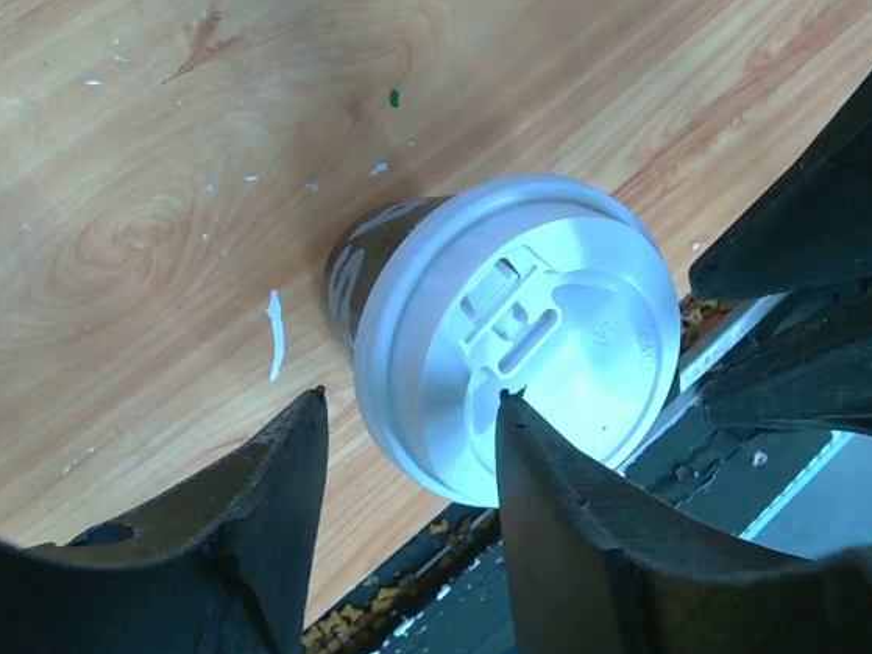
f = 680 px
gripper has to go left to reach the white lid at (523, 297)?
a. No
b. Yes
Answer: a
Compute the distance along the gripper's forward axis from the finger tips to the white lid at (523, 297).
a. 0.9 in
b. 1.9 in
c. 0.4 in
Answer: a
